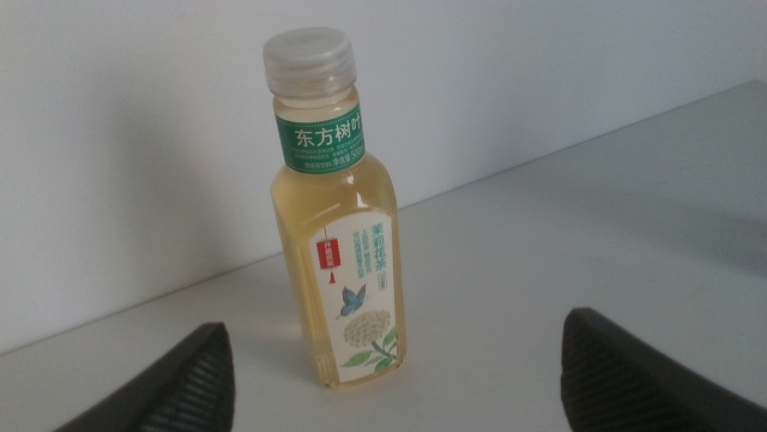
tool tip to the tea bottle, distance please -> 14.1 centimetres
